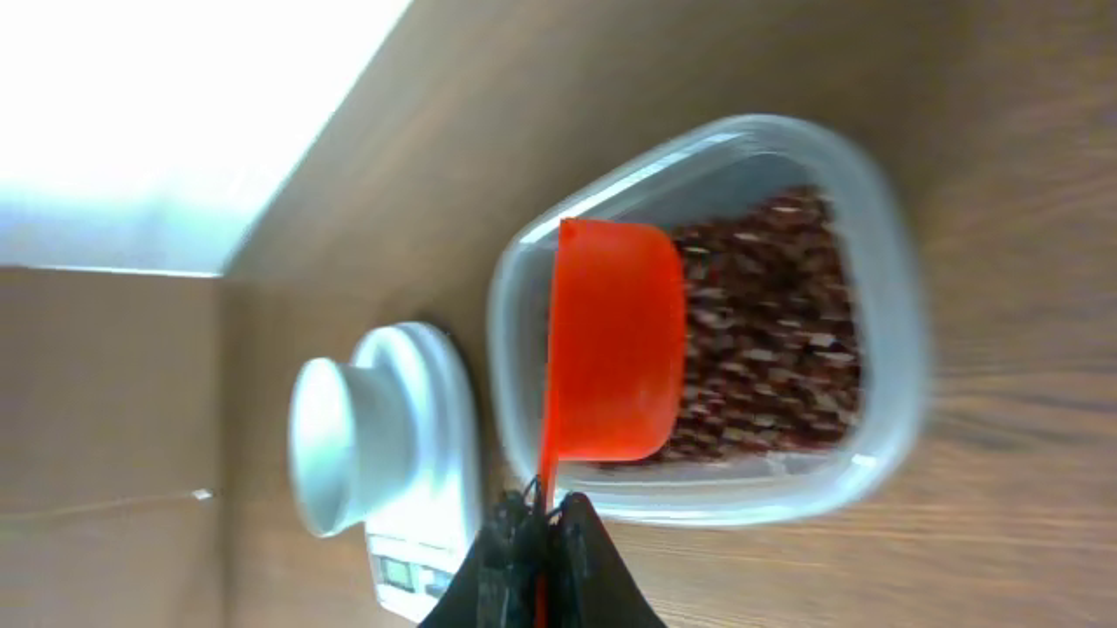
Operator: Is the breadth of the scoop smaller than 50 mm?
Robot: Yes
Operator: What is the length of the scoop at its widest or tallest, whichever is longer in mm? A rough figure will do. Tell me briefly.
Robot: close to 46 mm
